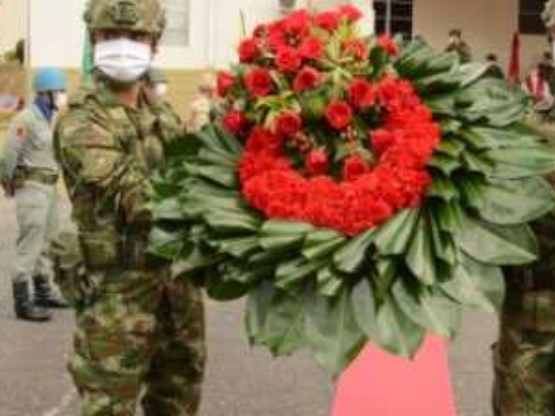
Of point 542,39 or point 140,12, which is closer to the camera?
point 140,12

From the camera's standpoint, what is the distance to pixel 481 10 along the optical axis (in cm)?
2083

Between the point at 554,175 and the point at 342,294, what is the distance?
105 cm

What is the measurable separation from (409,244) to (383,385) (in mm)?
3513

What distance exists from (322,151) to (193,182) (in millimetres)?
475

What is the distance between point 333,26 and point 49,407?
3.55 m

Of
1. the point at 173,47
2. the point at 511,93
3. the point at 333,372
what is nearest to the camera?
the point at 333,372

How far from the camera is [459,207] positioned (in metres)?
3.19

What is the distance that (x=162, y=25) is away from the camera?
12.6 feet

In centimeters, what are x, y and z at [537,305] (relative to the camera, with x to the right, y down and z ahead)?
(97, 36, 354)

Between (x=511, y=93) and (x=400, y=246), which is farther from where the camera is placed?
(x=511, y=93)

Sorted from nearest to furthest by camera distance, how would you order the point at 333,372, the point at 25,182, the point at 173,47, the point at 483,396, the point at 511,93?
1. the point at 333,372
2. the point at 511,93
3. the point at 483,396
4. the point at 25,182
5. the point at 173,47

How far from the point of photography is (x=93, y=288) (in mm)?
3670

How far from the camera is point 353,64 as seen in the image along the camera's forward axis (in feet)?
11.0

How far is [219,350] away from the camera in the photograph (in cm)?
739

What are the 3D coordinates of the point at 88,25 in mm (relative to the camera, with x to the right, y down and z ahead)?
(-701, -678, 3728)

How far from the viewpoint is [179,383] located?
3.82 metres

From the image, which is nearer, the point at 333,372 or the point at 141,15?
the point at 333,372

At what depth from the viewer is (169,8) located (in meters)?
20.1

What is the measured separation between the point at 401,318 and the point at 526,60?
61.7ft

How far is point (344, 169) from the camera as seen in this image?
3.20 metres

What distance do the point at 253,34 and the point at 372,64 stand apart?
47 centimetres

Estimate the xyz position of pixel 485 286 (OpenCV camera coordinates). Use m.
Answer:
(0.67, 0.26, 3.09)
